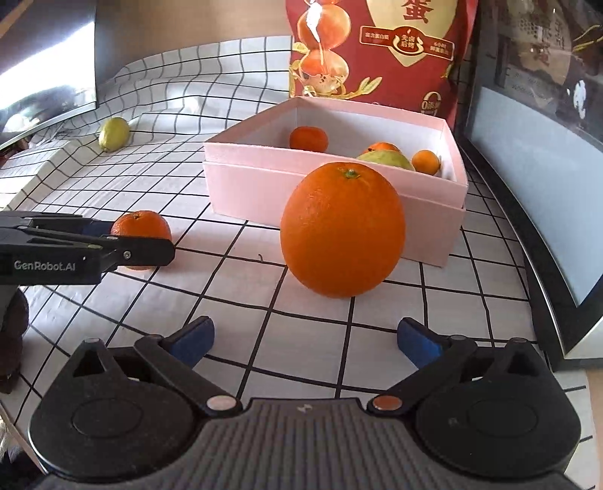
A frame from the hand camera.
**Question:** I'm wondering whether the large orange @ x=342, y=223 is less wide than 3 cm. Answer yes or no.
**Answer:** No

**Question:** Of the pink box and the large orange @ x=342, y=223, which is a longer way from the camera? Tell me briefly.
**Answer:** The pink box.

